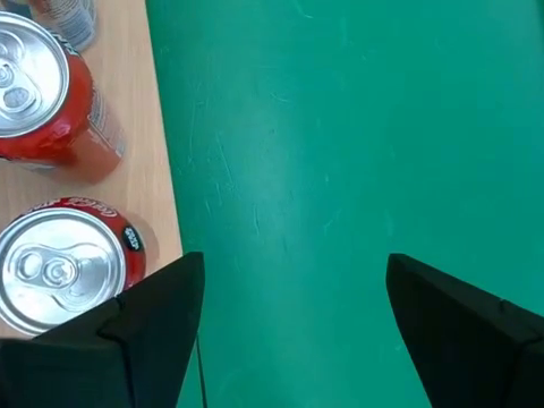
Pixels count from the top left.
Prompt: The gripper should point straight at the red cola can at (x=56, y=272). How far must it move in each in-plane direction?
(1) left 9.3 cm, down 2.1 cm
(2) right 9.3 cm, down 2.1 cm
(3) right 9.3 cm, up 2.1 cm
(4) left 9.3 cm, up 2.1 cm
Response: (1) left 9.3 cm, down 2.1 cm

